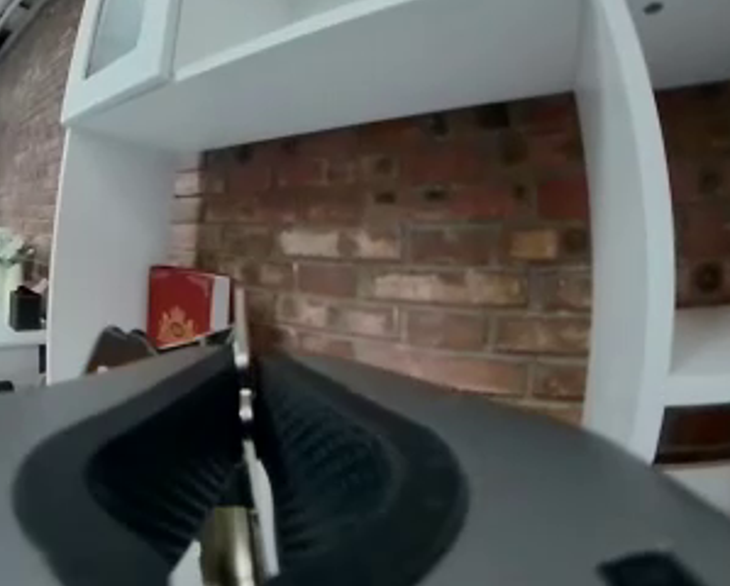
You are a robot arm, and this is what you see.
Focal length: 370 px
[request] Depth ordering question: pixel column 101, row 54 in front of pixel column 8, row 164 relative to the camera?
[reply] yes
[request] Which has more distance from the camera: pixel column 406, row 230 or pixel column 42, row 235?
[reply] Pixel column 42, row 235 is further.
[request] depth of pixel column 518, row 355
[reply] About 52 centimetres.
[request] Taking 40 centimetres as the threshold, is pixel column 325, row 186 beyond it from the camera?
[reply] yes
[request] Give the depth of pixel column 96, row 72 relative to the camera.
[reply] Maybe 38 centimetres.
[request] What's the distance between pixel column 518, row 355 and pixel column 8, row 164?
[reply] Roughly 233 centimetres in a straight line.
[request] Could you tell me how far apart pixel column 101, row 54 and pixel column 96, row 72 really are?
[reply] I get 3 centimetres.
